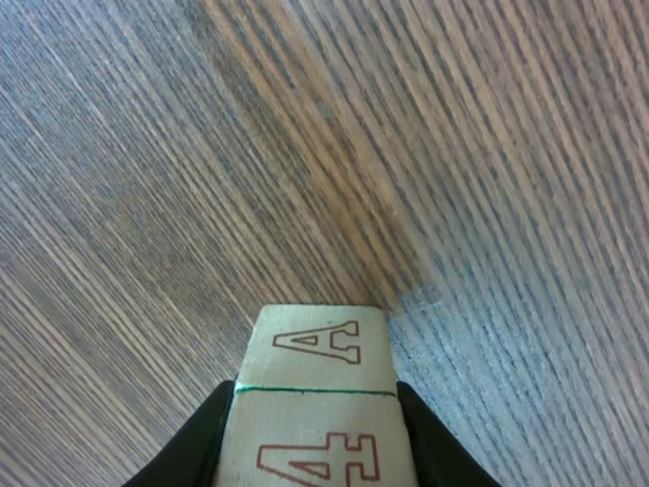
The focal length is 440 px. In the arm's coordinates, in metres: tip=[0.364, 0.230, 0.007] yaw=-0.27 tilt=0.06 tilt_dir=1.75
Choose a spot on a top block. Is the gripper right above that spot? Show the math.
Top block: at (318, 345)
Going straight down, the gripper lands at: (317, 352)
Gap right in the picture ≈ 0.000 m
Gap up in the picture ≈ 0.014 m
Picture right, in the arm's axes = (cos(yaw), sin(yaw)) = (cos(-0.27), sin(-0.27)) = (0.964, -0.267)
Picture up, in the arm's axes = (-sin(yaw), cos(yaw)) = (0.267, 0.964)
Move = gap right * picture right + gap up * picture up = 0.000 * (0.964, -0.267) + 0.014 * (0.267, 0.964) = (0.004, 0.013) m
Target = tip + move = (0.364, 0.230) + (0.004, 0.013) = (0.368, 0.243) m
Distance to move = sqrt(0.004^2 + 0.013^2) = 0.014 m
Lined up (within 0.02 m)? 0.014 < 0.02, so yes
